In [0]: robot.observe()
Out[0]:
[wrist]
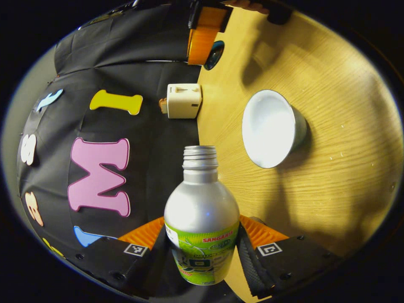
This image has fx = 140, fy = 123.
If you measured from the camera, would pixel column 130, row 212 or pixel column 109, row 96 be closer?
pixel column 130, row 212
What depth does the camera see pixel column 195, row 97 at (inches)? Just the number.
22.5
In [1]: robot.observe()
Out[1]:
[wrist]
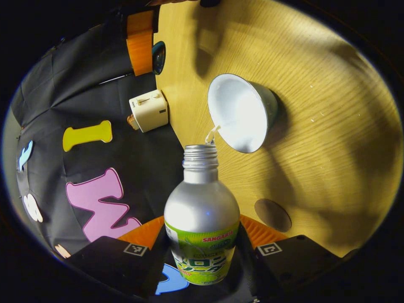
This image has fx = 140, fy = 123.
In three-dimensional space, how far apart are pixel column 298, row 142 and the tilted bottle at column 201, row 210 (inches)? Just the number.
5.7
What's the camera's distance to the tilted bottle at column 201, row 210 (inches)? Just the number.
3.4
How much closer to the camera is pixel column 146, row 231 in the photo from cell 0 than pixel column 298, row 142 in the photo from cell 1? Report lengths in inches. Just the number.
1.8
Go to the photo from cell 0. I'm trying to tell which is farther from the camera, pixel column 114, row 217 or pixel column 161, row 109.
pixel column 161, row 109
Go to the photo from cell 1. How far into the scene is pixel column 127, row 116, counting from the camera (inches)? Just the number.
25.8
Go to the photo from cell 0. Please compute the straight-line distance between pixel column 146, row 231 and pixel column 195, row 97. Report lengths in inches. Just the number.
23.6
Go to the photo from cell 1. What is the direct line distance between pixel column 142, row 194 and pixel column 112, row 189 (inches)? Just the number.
5.2
